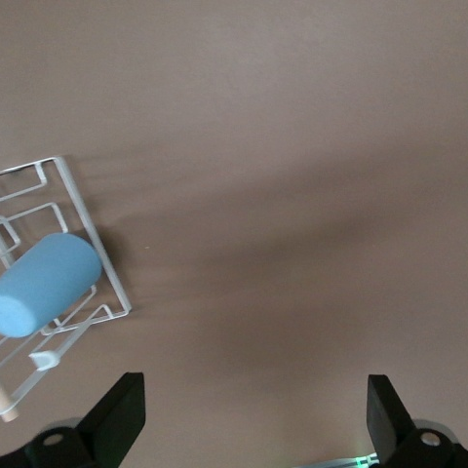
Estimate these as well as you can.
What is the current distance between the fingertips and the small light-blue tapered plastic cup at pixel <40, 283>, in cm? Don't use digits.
Thirty-one centimetres.
